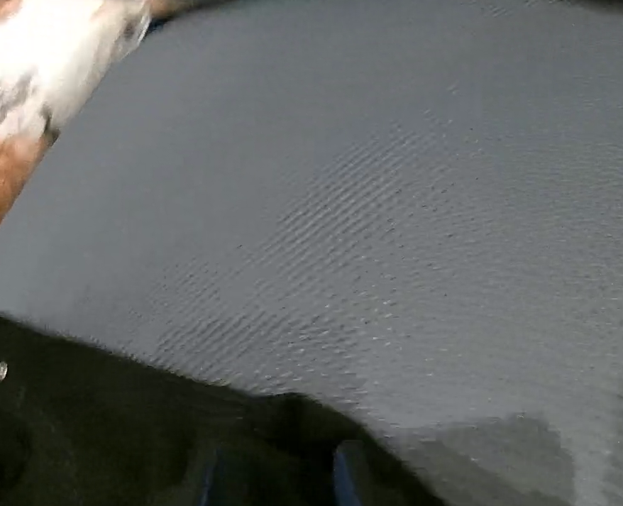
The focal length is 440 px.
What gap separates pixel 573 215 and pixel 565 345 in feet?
0.152

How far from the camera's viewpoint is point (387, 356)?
137 millimetres

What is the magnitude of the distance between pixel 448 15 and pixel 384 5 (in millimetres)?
36

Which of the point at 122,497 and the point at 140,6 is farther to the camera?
the point at 140,6

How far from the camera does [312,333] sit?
0.489 ft

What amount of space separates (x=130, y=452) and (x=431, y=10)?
245 millimetres

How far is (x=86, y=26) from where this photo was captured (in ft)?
1.187

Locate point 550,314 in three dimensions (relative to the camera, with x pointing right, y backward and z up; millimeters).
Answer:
(77, -124, -16)

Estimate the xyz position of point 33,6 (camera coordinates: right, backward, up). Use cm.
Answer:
(-36.7, -45.0, 37.4)

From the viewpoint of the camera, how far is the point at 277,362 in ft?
0.487

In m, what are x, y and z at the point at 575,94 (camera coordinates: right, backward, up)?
(0.108, -0.148, 0.071)

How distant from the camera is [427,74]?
6.98 inches

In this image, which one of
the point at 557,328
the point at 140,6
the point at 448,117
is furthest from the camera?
the point at 140,6

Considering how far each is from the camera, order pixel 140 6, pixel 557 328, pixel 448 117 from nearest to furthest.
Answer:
pixel 557 328
pixel 448 117
pixel 140 6

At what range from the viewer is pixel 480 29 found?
0.579ft

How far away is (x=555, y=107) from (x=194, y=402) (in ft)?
0.597

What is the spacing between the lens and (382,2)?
0.206 meters

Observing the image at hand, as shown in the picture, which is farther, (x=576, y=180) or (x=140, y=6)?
(x=140, y=6)

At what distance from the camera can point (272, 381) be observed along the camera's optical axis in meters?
0.146

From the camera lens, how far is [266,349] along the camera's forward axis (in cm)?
15.2

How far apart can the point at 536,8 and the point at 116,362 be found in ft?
0.850

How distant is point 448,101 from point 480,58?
3.1 cm
